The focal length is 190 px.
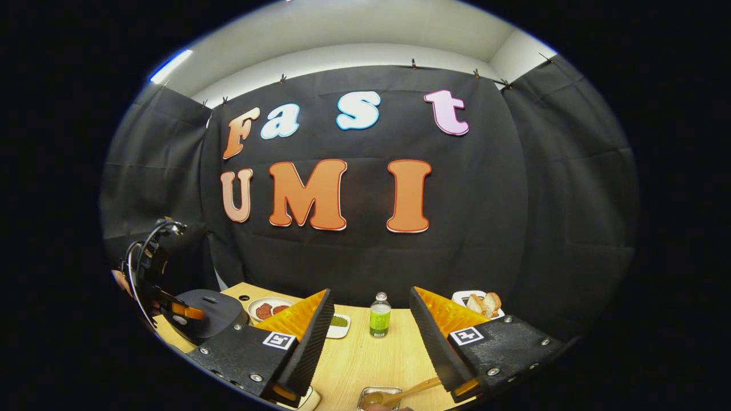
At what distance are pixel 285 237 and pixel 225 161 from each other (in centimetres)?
62.6

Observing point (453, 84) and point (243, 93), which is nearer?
point (453, 84)

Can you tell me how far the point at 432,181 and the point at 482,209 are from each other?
0.799 ft

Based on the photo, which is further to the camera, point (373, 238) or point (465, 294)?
point (373, 238)

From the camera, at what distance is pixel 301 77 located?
0.676m

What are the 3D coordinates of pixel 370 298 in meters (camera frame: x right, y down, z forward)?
(0.019, 0.425, 0.689)

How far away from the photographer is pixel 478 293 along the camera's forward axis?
43.0 centimetres

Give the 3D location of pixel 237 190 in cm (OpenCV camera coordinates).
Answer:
(-65.5, -11.2, 75.6)

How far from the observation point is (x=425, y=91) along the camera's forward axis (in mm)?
614

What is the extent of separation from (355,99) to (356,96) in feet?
0.064

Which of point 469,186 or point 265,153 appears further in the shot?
point 265,153

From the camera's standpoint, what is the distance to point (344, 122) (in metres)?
0.669

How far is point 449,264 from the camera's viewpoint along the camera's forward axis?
25.07 inches

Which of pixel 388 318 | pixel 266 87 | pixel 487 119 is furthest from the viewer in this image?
pixel 266 87

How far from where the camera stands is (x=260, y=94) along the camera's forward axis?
2.328ft

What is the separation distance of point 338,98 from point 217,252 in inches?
45.36

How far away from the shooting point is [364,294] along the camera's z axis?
0.692 meters

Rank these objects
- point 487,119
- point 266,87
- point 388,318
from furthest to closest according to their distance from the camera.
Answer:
point 266,87 → point 487,119 → point 388,318

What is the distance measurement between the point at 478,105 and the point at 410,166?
0.508 meters

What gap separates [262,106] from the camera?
711 mm

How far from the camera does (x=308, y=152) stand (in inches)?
27.36

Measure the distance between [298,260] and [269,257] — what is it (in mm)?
162

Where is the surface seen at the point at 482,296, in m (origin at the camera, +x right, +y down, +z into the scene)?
(0.346, 0.293, 0.402)
